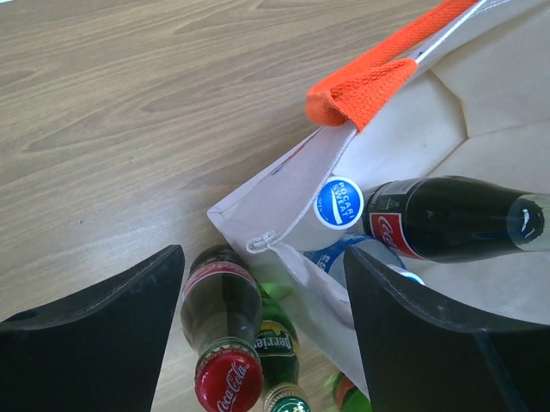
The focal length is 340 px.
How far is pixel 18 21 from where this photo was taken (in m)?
0.335

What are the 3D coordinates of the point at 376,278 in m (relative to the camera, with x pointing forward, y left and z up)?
(0.102, -0.030, -0.021)

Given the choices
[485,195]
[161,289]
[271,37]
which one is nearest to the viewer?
[161,289]

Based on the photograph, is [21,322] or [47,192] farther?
[47,192]

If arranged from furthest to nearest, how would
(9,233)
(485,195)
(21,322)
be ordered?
(9,233) → (485,195) → (21,322)

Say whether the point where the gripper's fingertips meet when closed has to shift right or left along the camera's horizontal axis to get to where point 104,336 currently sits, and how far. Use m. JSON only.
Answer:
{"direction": "left", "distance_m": 0.036}

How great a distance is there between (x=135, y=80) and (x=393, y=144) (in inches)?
11.99

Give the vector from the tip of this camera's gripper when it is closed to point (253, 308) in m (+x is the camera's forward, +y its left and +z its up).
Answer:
(0.056, 0.008, -0.042)

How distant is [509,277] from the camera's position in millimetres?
270

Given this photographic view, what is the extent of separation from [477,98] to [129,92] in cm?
37.6

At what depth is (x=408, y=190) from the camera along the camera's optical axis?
0.238m

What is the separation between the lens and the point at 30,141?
336 mm

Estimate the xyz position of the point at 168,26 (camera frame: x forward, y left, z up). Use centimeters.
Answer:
(36.4, 11.9, 20.1)

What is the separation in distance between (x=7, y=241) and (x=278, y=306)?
0.278 meters

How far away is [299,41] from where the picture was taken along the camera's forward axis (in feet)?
1.290

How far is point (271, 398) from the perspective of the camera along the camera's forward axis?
20.3cm

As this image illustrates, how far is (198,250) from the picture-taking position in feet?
1.207

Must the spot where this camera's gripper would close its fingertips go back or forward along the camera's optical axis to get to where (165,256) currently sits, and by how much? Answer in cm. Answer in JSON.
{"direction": "back", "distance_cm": 2.3}

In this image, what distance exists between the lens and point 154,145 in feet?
1.180

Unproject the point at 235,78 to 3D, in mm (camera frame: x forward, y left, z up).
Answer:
(378, 47, 148)

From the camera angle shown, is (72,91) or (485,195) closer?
(485,195)

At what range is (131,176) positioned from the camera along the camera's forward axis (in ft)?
1.165

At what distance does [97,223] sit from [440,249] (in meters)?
0.321

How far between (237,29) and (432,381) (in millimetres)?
401

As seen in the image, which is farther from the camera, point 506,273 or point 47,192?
point 47,192

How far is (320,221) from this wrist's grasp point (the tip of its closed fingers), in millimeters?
44

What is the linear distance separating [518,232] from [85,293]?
0.192 meters
